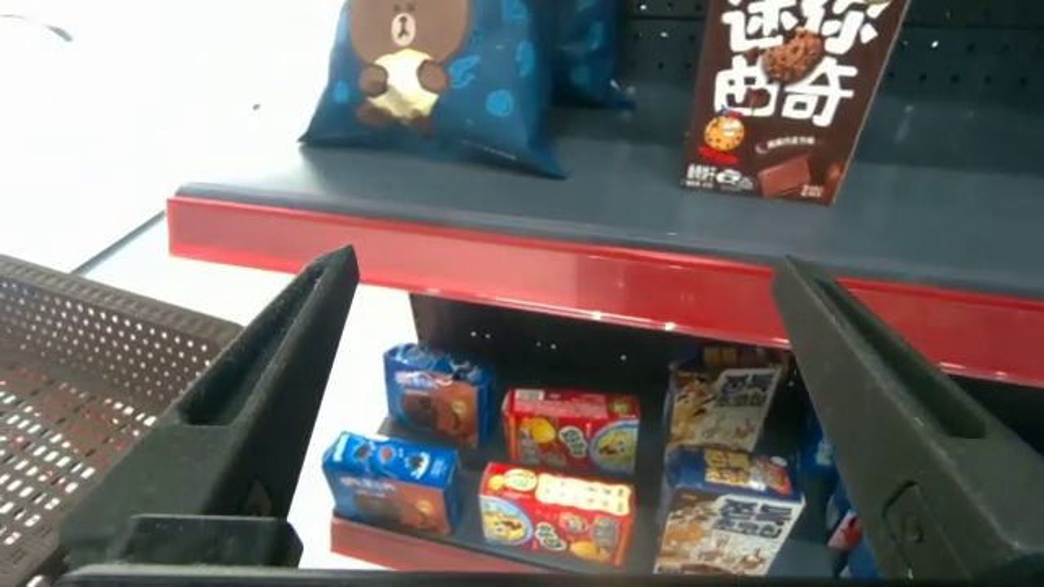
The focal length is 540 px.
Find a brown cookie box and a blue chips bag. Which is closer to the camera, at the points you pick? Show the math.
Brown cookie box: pixel (788, 90), depth ~ 28.9 cm
Blue chips bag: pixel (433, 74), depth ~ 33.3 cm
Depths: 28.9 < 33.3
Closer: brown cookie box
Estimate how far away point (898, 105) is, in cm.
45.4
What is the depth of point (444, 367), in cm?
66.7
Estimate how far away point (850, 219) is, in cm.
30.9
